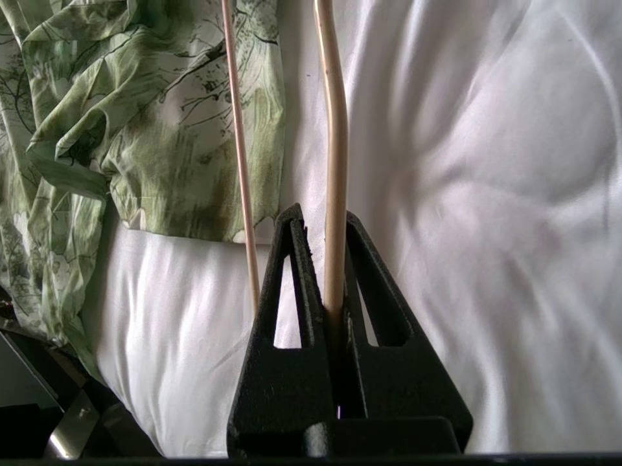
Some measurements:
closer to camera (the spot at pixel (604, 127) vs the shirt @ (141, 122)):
spot at pixel (604, 127)
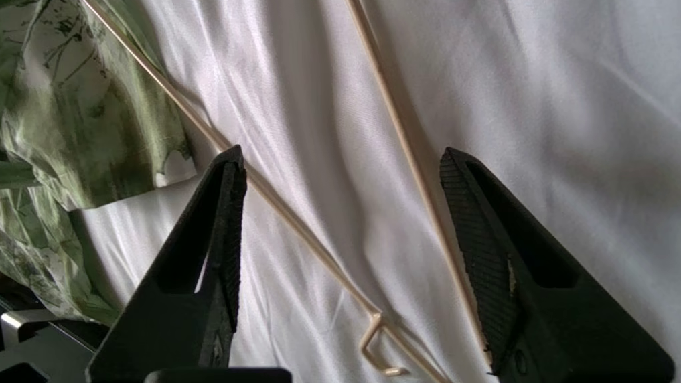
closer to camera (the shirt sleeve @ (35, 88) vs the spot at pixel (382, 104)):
spot at pixel (382, 104)
